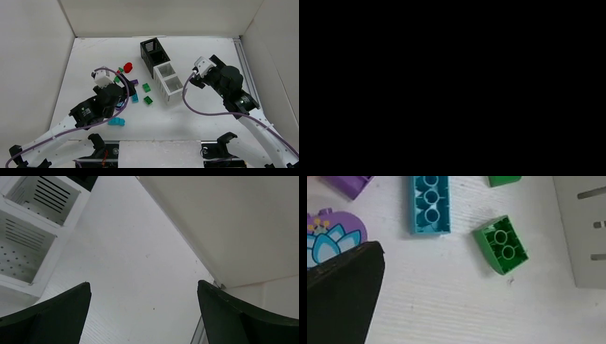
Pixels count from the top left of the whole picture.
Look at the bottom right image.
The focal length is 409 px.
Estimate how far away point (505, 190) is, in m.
0.411
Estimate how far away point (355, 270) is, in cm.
12.8
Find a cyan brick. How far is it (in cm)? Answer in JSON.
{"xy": [429, 197], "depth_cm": 35.9}
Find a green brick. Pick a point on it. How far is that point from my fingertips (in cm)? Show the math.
Where the fingertips would meet: at (501, 250), depth ~ 14.9 cm
Green brick: at (500, 245), depth ~ 38.2 cm
Ahead = object depth - fingertip depth = 38.2 - 14.9 = 23.3 cm
Right of the fingertips ~ -1.0 cm
Down from the fingertips ~ 2.1 cm
Straight-line distance = sqrt(ahead**2 + right**2 + down**2) = sqrt(23.3**2 + (-1.0)**2 + 2.1**2) = 23.4 cm
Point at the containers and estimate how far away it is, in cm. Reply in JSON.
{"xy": [597, 191], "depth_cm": 38.4}
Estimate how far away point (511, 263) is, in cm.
38.4
